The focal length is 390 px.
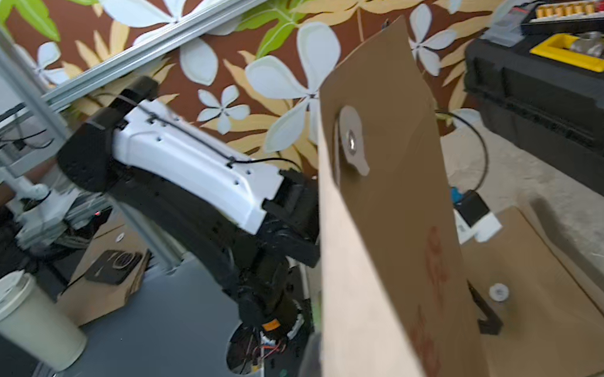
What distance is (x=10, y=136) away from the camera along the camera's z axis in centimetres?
83.9

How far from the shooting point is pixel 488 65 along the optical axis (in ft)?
2.025

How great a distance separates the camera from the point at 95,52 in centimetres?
68.1

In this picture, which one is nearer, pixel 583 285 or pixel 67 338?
pixel 583 285

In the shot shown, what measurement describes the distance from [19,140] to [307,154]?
60.1 cm

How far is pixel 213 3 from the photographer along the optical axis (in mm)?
656

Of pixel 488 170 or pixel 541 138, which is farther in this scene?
pixel 488 170

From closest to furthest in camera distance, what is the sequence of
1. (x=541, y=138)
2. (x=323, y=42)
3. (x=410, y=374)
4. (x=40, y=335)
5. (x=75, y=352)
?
(x=410, y=374)
(x=541, y=138)
(x=323, y=42)
(x=40, y=335)
(x=75, y=352)

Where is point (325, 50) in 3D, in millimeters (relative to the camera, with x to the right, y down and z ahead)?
(46, -248, 729)

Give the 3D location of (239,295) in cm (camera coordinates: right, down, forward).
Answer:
(-8.1, 13.0, 56.3)

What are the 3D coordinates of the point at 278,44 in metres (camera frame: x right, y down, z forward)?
(-0.042, -0.252, 0.711)

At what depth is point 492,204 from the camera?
629 millimetres

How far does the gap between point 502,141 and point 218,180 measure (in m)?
0.548

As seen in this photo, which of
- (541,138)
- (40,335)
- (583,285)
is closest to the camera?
(583,285)

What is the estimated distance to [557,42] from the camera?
21.17 inches

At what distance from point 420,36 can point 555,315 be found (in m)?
0.500

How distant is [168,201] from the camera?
1.652 feet

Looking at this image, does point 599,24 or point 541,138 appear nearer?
point 599,24

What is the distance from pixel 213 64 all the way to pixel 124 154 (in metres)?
0.339

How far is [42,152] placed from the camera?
0.881 meters

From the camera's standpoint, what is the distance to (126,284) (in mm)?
915

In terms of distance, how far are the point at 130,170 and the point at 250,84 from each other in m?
0.335

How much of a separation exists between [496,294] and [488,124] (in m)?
0.333
